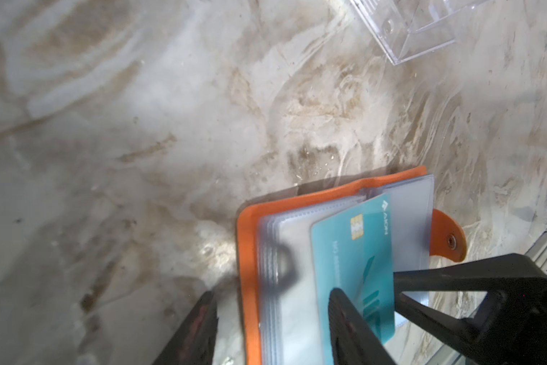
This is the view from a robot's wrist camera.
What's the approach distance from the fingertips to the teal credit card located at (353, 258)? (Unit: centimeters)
2.8
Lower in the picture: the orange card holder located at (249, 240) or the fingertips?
the fingertips
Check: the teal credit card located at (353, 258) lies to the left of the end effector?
nope
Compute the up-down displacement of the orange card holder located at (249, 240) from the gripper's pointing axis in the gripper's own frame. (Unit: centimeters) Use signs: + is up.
1.7
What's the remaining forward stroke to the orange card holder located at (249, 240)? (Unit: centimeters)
1.8
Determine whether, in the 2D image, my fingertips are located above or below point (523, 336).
above
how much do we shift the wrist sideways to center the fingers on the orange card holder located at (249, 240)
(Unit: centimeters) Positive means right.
-0.9
